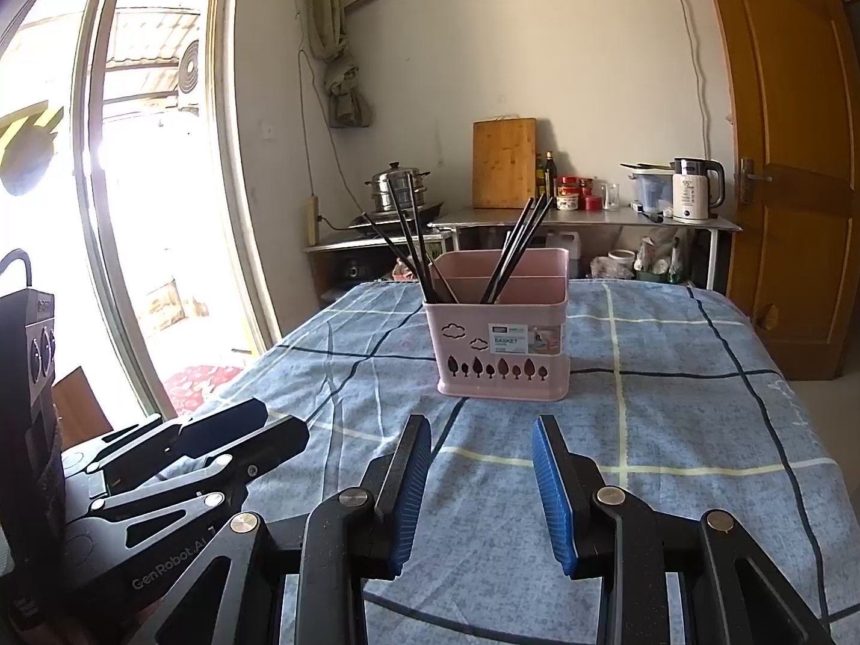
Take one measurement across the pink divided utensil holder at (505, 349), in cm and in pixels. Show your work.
Real size ≈ 13.8 cm
Edge pixels: (429, 327), (563, 324)
Size in pixels = sqrt((563 - 429)^2 + (327 - 324)^2) = 134 px
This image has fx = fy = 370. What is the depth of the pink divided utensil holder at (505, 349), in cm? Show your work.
Depth = focal length * real size / size in pixels = 370 * 13.8 / 134 = 38.1 cm
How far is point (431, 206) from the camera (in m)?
1.62
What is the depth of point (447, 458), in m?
0.32
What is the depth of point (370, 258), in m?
1.68
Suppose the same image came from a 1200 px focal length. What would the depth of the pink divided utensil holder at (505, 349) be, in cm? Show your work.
Depth = focal length * real size / size in pixels = 1200 * 13.8 / 134 = 123.6 cm
